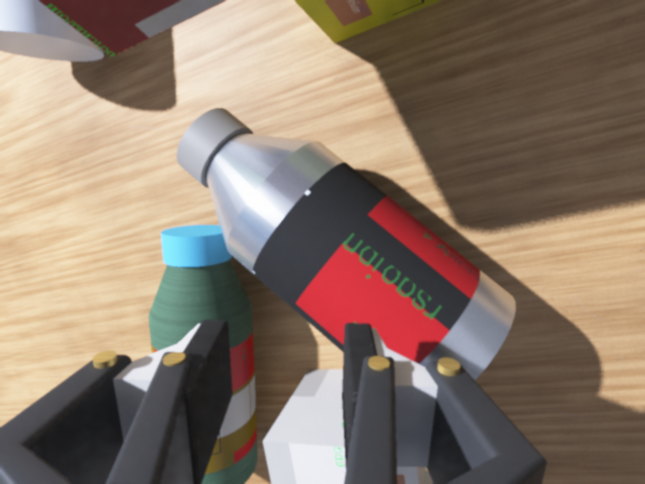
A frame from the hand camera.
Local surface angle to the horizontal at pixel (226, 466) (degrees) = 51
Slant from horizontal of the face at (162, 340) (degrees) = 11
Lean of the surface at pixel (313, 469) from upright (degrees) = 90
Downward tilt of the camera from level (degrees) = 69
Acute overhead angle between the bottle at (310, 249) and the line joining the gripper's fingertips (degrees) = 36
